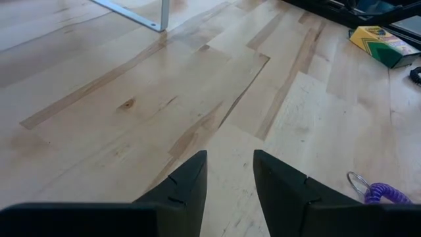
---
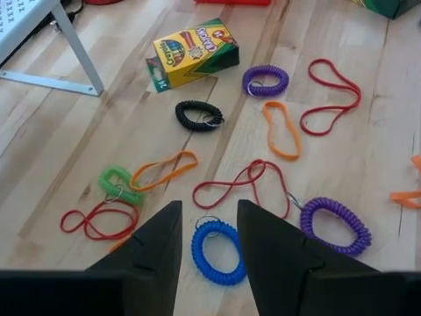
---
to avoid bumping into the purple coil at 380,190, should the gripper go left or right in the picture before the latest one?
left
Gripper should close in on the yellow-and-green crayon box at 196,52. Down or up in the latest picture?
up
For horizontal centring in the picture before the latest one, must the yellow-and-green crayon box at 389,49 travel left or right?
left
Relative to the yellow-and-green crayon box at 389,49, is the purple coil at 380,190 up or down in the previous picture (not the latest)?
down
